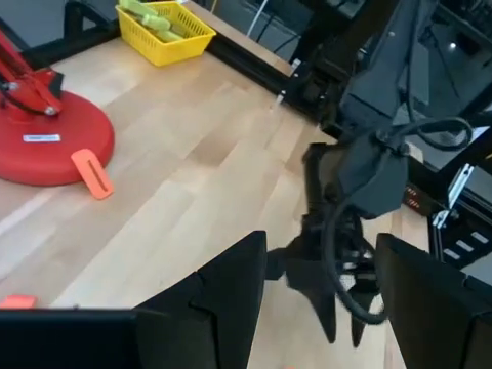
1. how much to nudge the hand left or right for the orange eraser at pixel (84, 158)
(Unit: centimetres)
Probably 24.6 cm to the left.
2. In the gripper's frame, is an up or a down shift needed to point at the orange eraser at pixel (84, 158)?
Shift down.
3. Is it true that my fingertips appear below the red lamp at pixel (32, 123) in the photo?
Yes.
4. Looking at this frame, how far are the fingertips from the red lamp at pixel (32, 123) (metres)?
roughly 0.426 m
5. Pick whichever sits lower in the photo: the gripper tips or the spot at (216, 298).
In the photo, the spot at (216, 298) appears lower than the gripper tips.
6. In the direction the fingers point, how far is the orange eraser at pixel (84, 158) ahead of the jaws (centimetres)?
27.0 cm.
